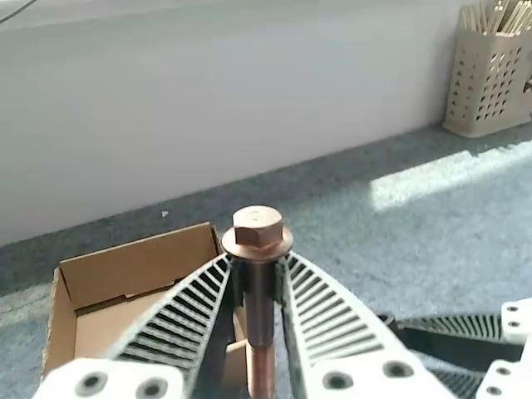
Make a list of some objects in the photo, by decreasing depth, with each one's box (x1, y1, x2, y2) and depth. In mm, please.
beige plastic basket: [444, 30, 532, 138]; 581 mm
wooden chopstick: [468, 6, 478, 32]; 564 mm
wooden chopstick: [460, 6, 469, 30]; 563 mm
brown cardboard box: [42, 223, 247, 387]; 369 mm

